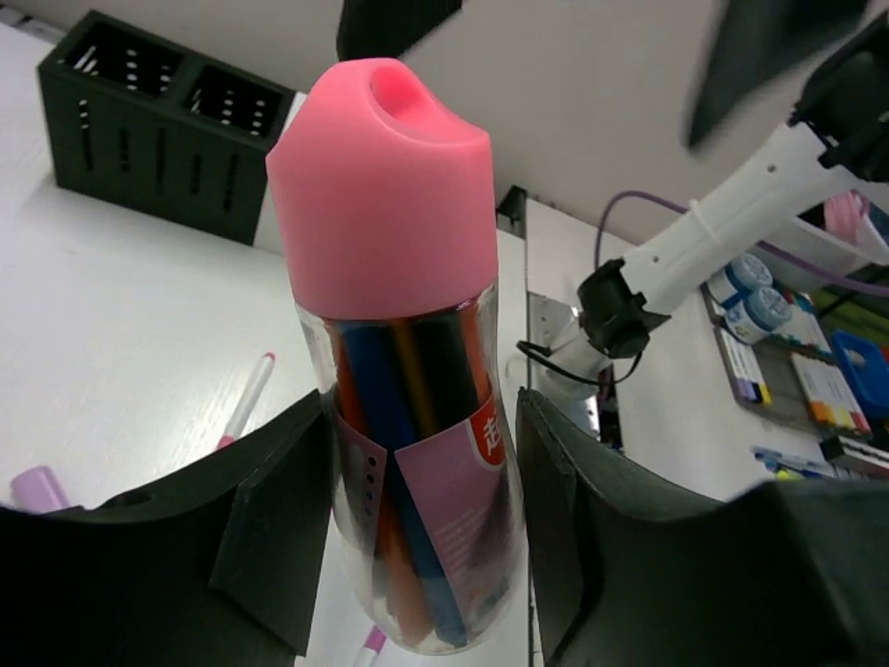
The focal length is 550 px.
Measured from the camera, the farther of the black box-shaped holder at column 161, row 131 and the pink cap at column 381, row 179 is the black box-shaped holder.
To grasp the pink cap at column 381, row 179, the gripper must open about 4.0 centimeters.
